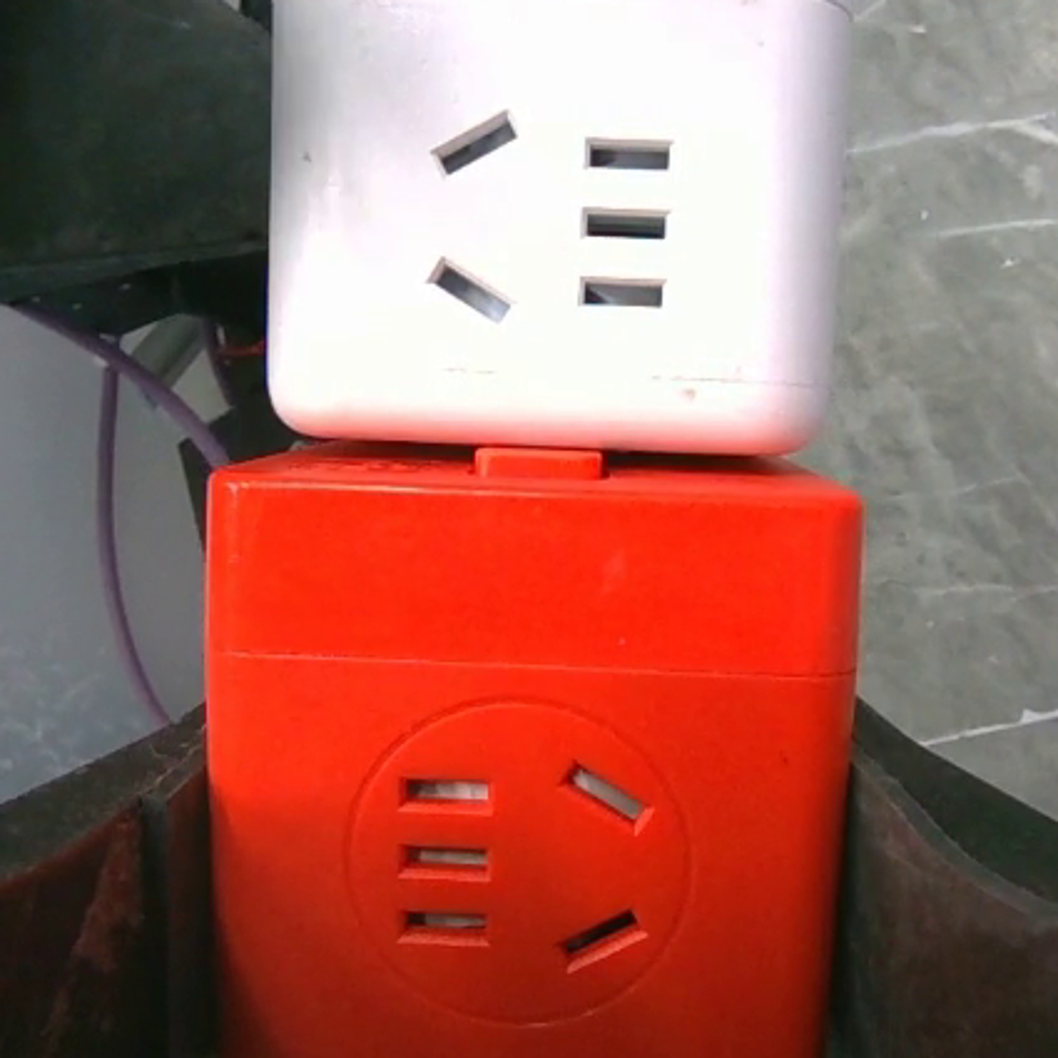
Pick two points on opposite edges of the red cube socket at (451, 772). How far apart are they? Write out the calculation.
Actual size: about 5.7 cm
Edges: (210, 763), (847, 787)
Apparent size = sqrt((847 - 210)^2 + (787 - 763)^2) = 637 px
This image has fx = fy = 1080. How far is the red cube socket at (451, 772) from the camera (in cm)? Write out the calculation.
Distance = focal length * actual size / apparent size = 1080 * 5.7 / 637 = 9.7 cm
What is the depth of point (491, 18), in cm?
9.7
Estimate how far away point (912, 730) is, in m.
0.320
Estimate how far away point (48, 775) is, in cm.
52.6
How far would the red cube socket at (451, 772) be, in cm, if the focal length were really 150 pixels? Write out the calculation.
Distance = focal length * actual size / apparent size = 150 * 5.7 / 637 = 1.3 cm
